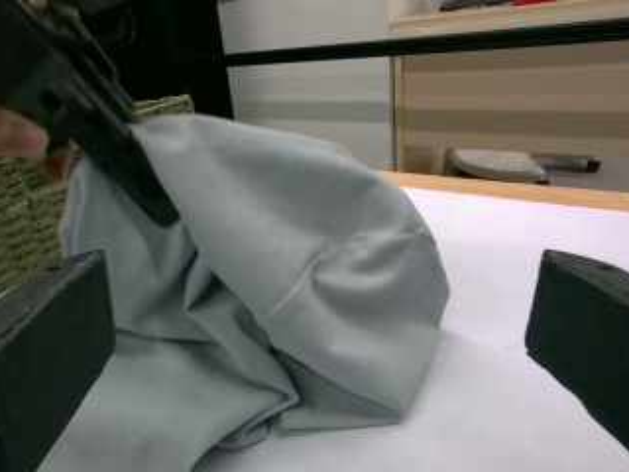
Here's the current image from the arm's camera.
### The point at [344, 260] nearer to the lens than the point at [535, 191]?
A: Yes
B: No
A

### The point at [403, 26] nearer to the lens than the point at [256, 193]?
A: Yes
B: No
B

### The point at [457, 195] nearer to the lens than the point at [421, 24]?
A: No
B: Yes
B

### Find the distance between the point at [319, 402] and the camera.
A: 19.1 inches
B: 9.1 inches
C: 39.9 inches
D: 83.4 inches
B

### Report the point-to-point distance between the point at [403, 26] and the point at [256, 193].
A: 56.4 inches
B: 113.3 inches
A

